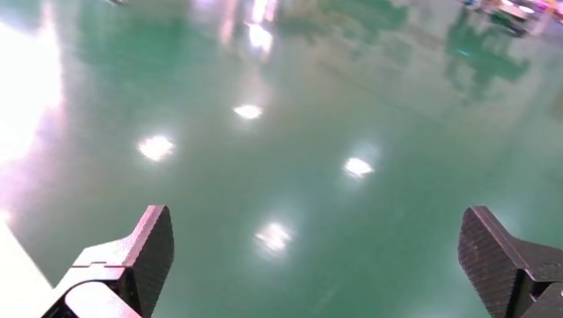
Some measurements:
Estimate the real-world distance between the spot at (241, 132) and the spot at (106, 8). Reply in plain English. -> That's roughly 179cm.
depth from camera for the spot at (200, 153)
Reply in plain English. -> 208cm.
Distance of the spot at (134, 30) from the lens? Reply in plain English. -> About 313cm.
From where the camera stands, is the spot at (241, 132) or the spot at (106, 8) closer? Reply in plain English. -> The spot at (241, 132) is nearer the lens.
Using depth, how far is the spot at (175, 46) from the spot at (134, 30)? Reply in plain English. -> Looks like 35cm.
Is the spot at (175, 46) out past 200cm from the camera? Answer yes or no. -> yes
